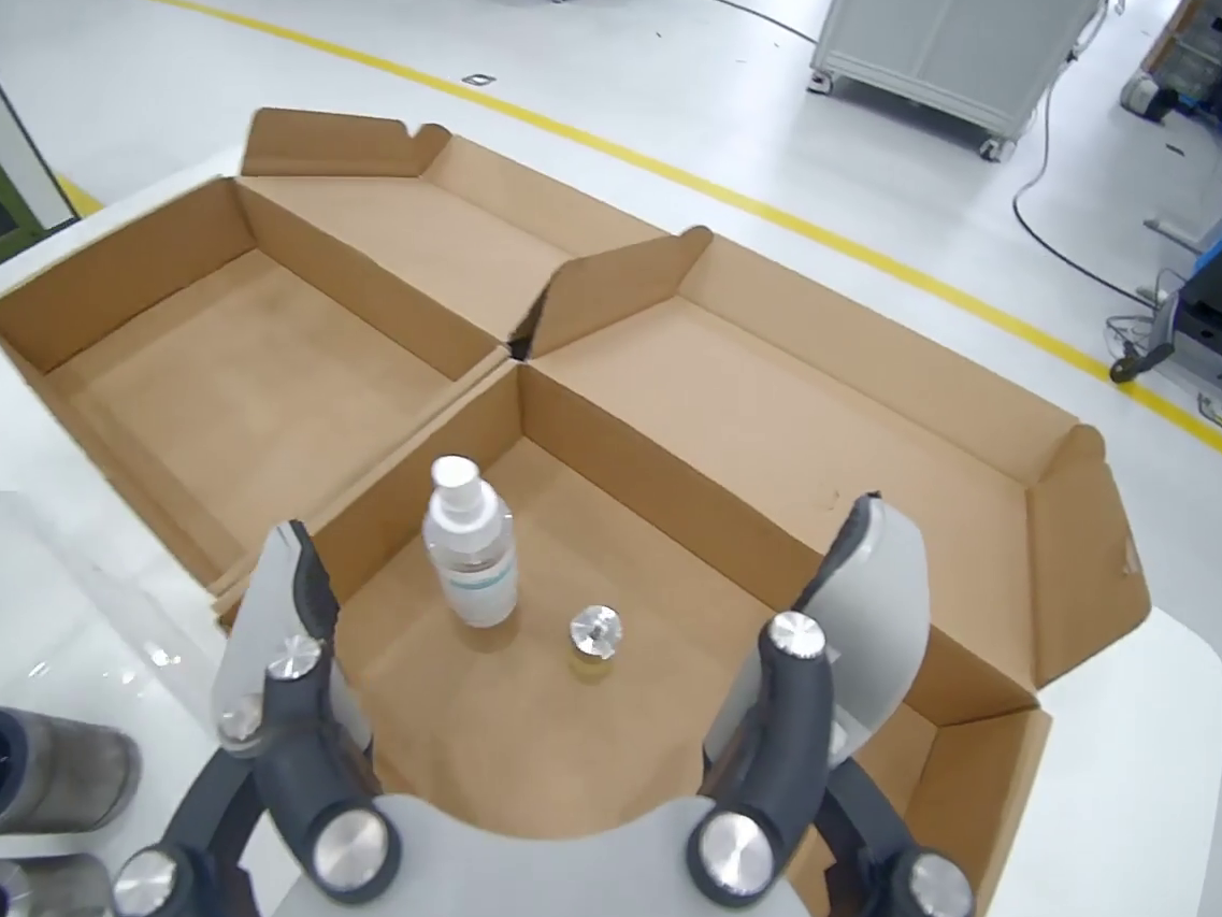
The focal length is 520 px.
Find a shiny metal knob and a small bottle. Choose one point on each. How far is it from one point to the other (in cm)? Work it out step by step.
Shiny metal knob: at (594, 631), depth ~ 24.6 cm
Small bottle: at (473, 564), depth ~ 21.9 cm
Offset across the image ~ 6.4 cm
Depth offset = 24.6 - 21.9 = 2.7 cm
Distance = sqrt(offset across the image**2 + depth offset**2) = sqrt(6.4**2 + 2.7**2) = 6.9 cm
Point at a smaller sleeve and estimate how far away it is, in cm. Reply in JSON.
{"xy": [26, 902], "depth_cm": 18.7}
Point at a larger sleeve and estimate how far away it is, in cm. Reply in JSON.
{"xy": [26, 769], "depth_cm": 19.3}
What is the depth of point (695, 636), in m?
0.294
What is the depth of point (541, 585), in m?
0.309
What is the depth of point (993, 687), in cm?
23.0
